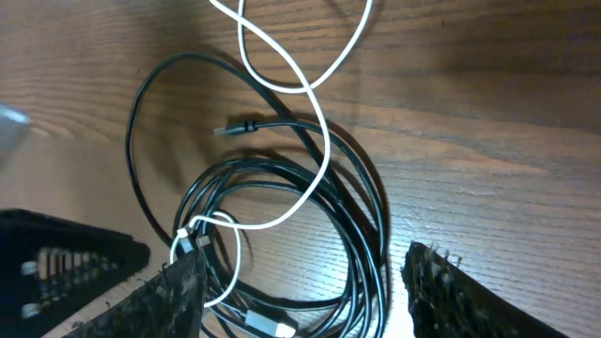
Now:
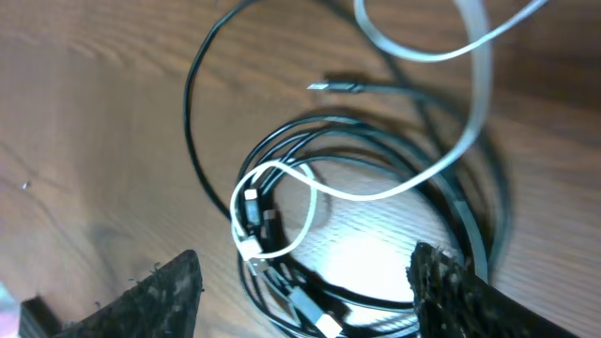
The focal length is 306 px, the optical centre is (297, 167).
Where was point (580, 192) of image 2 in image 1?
[427, 177]
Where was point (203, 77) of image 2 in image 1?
[138, 137]
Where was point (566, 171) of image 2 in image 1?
[413, 162]
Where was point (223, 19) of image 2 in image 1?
[144, 85]
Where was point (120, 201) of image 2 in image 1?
hidden
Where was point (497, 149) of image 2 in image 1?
[363, 154]
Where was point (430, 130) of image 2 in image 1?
[311, 148]
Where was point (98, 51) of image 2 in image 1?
[51, 130]
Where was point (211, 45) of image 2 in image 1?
[140, 109]
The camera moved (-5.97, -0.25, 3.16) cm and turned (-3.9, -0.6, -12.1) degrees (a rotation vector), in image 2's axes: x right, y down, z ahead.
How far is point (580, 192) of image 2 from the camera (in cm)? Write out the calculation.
Same point in image 1: (427, 177)
Lens distortion: small
Without the rotation = (427, 177) rotated by (3.9, 0.6, 12.1) degrees = (428, 184)
Shift in x = 428 - 580 = -152 px
Pixels from centre = 428 - 297 = 131 px
Depth = (focal length * move right - pixels from centre * move ahead) / shift = (306 * (-5.97) - 131 * 3.16) / (-152) = (-1826.82 - 413.96) / (-152) = -2240.78 / (-152) = 14.7 cm
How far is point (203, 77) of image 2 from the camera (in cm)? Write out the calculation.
Same point in image 1: (138, 137)
Lens distortion: small
Without the rotation = (138, 137) rotated by (3.9, 0.6, 12.1) degrees = (152, 83)
Shift in x = 152 - 203 = -51 px
Pixels from centre = 152 - 297 = -145 px
Depth = (focal length * move right - pixels from centre * move ahead) / shift = (306 * (-5.97) - (-145) * 3.16) / (-51) = (-1826.82 - (-458.2)) / (-51) = -1368.62 / (-51) = 26.8 cm
